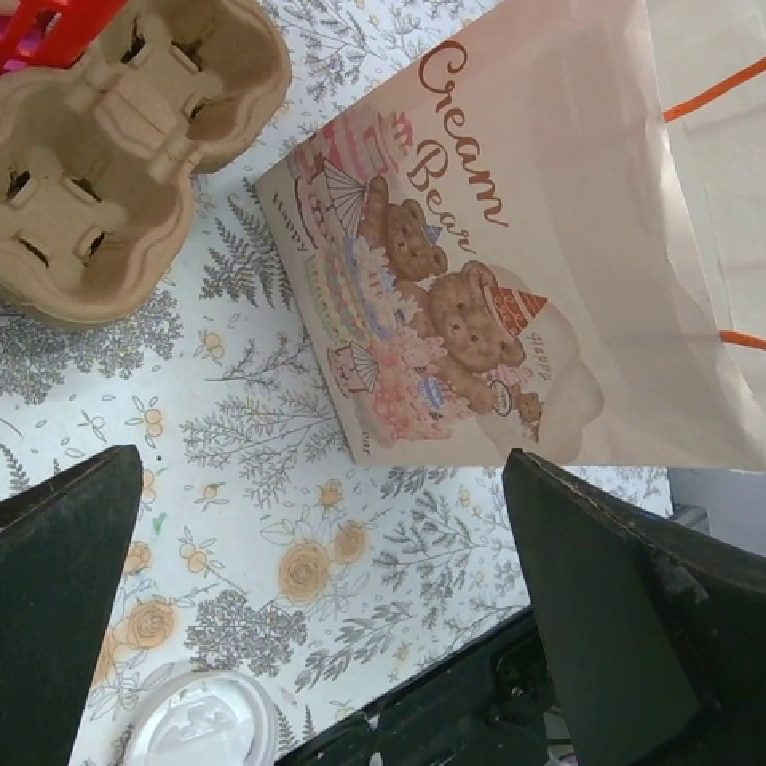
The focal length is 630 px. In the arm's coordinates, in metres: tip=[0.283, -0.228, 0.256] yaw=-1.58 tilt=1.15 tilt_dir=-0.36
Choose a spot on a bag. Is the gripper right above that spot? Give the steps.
Bag: pixel (509, 283)
Going straight down, the gripper lands at: (61, 473)
Offset right in the picture ≈ 0.140 m
Offset up in the picture ≈ 0.085 m
Picture right, in the arm's axes = (cos(yaw), sin(yaw)) = (cos(-1.58), sin(-1.58)) = (-0.009, -1.000)
Picture up, in the arm's axes = (-sin(yaw), cos(yaw)) = (1.000, -0.009)
Move = offset right * picture right + offset up * picture up = 0.140 * (-0.009, -1.000) + 0.085 * (1.000, -0.009) = (0.084, -0.141) m
New position = tip + move = (0.283, -0.228) + (0.084, -0.141) = (0.367, -0.369) m
Length of the move = sqrt(0.084^2 + (-0.141)^2) = 0.164 m
Lined up (within 0.02 m)? 0.164 >= 0.02, so no
